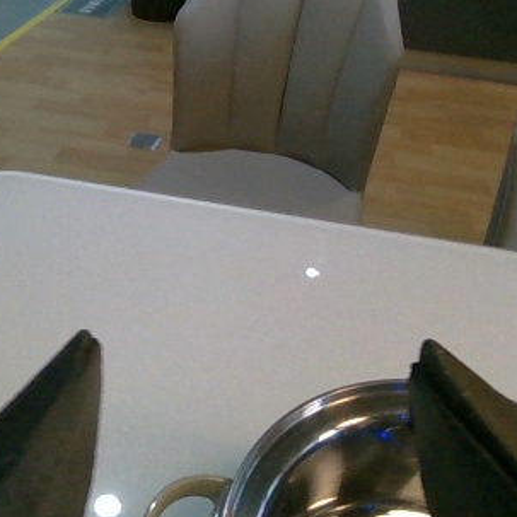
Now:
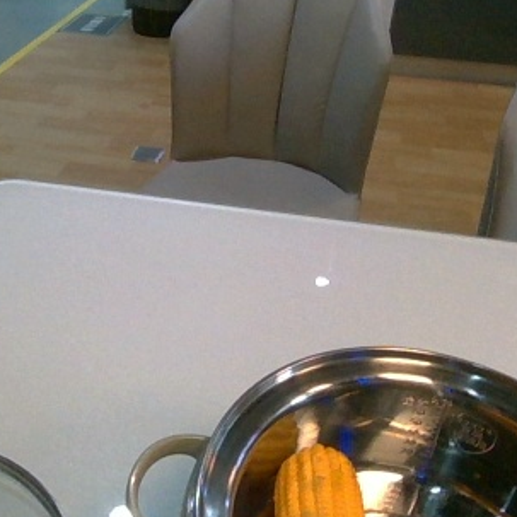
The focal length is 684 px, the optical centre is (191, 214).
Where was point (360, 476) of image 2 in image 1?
[390, 516]
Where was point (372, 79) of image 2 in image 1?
[382, 75]
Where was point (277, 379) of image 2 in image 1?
[303, 413]
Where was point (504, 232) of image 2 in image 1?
[512, 235]
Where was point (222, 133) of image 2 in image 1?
[224, 125]
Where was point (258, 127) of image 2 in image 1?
[261, 119]
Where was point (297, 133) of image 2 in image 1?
[301, 127]
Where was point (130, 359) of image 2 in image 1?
[133, 370]
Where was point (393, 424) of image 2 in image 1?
hidden
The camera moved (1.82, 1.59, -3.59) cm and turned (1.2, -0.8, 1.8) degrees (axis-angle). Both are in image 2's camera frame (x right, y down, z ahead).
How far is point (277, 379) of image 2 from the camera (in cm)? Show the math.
In image 1: (303, 413)
Lens distortion: small
Corrected for the turn = (303, 413) rotated by (-1.2, 0.8, -1.8) degrees = (320, 425)
Shift in y = 425 - 379 = 46 px
Pixels from centre = 425 - 214 = 211 px
Depth = (focal length × move down - pixels from centre × move ahead) / shift = (684 × 1.59 - 211 × (-3.59)) / 46 = (1087.56 - (-757.49)) / 46 = 1845.05 / 46 = 40.1 cm
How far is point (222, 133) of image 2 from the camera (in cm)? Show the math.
In image 1: (224, 125)
Lens distortion: small
Corrected for the turn = (224, 125) rotated by (-1.2, 0.8, -1.8) degrees = (231, 138)
Shift in x = 231 - 222 = 9 px, too small to triangulate
Estimated depth ≈ 160.8 cm
